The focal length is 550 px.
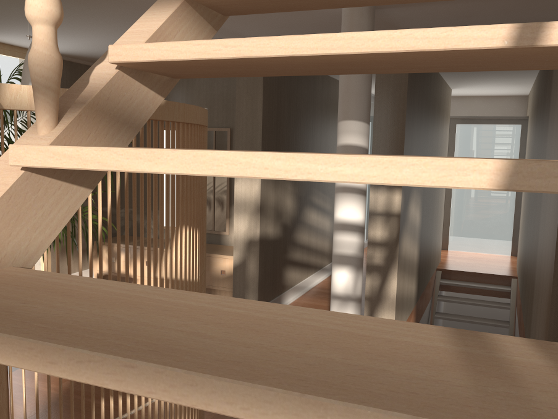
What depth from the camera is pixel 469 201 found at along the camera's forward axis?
8.53m

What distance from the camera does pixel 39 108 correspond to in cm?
84

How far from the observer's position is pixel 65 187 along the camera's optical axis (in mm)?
861

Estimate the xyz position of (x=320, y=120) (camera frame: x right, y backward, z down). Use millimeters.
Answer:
(461, -6111, -983)

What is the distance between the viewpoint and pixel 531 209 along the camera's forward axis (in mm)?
5148

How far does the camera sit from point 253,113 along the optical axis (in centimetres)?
467

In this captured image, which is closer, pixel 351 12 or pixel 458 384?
pixel 458 384

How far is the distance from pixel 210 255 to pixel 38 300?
4959 millimetres

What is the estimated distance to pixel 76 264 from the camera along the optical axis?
19.8 ft

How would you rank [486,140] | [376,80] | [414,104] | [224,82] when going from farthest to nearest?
[486,140] → [224,82] → [414,104] → [376,80]

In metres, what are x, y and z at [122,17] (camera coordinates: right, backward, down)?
(-1.08, -3.81, -1.33)

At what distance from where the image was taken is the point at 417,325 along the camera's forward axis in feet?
1.83

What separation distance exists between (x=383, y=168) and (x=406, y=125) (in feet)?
12.7

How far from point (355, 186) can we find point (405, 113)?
1116 mm

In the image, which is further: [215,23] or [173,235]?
[173,235]

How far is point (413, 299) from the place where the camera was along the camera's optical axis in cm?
536

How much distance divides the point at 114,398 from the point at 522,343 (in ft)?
10.6

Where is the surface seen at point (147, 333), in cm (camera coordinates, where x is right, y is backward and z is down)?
(-12, -51, 12)

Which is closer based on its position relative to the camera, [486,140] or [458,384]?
[458,384]

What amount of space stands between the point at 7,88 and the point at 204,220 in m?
0.74

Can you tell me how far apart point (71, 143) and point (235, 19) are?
316cm

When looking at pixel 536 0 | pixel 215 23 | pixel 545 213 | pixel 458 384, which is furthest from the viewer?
pixel 545 213

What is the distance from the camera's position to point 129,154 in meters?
0.68
